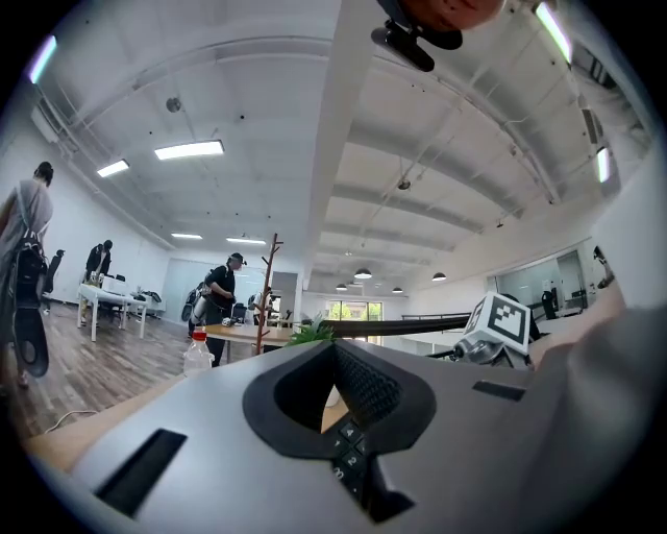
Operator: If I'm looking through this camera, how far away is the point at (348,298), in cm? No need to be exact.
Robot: 641 cm
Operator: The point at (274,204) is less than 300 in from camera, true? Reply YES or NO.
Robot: YES
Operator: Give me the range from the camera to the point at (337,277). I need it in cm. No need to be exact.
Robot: 672 cm
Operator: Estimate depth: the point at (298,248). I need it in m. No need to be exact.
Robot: 6.11 m
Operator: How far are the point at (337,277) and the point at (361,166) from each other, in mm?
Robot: 4590 mm
